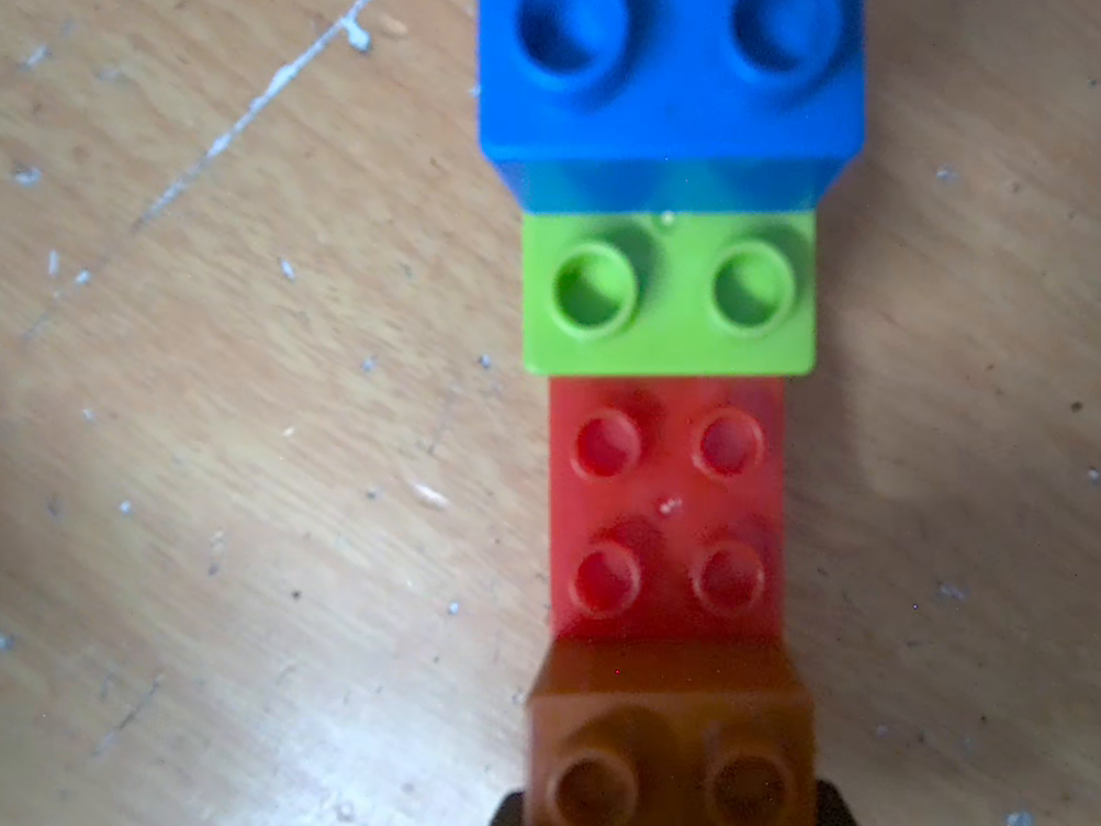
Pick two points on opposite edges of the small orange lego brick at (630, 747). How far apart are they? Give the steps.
Real span ≈ 2.9 cm
Opposite edges: (531, 746), (814, 749)
Span in the image = sqrt((814 - 531)^2 + (749 - 746)^2) = 283 px
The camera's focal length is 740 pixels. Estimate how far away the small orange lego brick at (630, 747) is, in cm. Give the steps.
Distance from the camera = focal length * real span / span in the image = 740 * 2.9 / 283 = 7.6 cm
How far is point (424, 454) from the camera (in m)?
0.119
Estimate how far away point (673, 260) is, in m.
0.078
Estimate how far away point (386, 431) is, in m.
0.118
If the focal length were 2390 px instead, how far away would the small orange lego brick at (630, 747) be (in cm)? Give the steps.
Distance from the camera = focal length * real span / span in the image = 2390 * 2.9 / 283 = 24.5 cm
